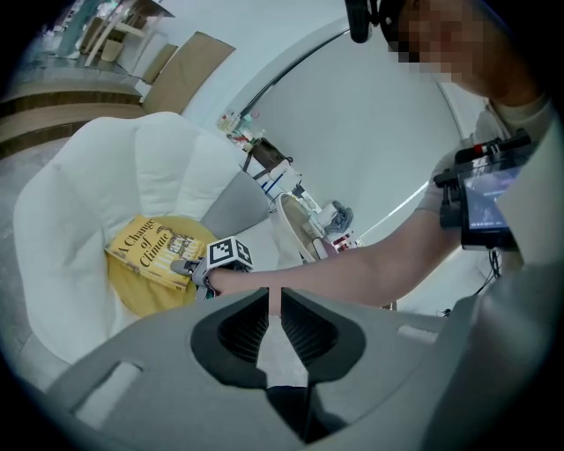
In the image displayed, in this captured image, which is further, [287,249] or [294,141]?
[294,141]

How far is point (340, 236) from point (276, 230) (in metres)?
0.880

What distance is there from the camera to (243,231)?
593 mm

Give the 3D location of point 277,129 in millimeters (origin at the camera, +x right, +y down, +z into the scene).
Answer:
(-37, -864, 1059)

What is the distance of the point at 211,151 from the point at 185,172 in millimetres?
142

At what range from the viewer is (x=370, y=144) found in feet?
3.209

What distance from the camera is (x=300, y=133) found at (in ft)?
3.436

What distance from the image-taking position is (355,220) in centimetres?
130.7

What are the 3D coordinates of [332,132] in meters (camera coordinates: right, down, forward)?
(0.458, -0.823, 1.002)

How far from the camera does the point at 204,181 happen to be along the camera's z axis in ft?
1.621

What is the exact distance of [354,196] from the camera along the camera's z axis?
120.9cm

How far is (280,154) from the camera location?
1081 millimetres

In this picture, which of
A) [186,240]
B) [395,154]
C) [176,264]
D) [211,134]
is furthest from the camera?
[395,154]

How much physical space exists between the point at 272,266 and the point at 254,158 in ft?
2.964

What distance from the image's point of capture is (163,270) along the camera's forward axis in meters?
0.271

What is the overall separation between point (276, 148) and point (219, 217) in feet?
2.830

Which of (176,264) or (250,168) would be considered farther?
(250,168)
